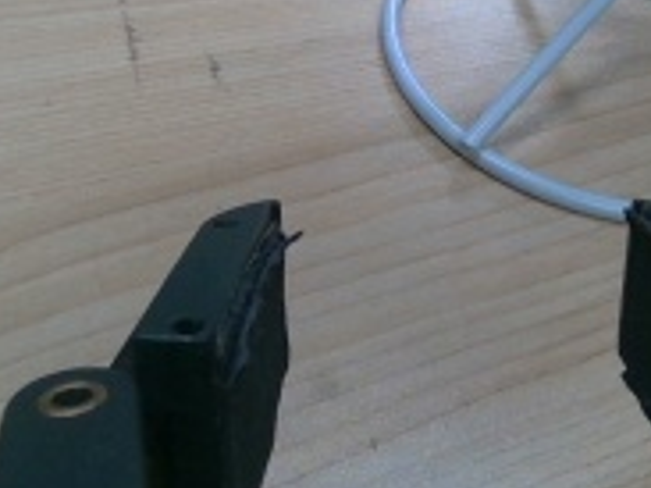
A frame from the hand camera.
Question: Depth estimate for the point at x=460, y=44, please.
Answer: Approx. 9.0 inches

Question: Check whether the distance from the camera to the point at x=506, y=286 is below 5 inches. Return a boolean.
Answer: False

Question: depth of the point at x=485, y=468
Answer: Approx. 6.1 inches

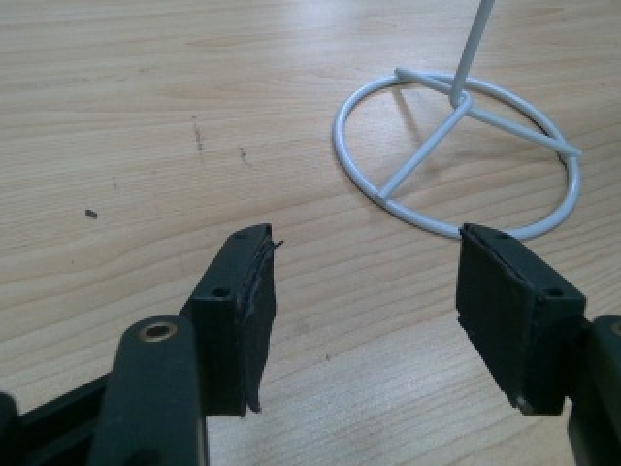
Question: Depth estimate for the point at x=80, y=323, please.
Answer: Approx. 6.3 inches

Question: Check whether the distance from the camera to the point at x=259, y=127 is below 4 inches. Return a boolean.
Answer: False

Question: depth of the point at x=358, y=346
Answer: Approx. 6.3 inches

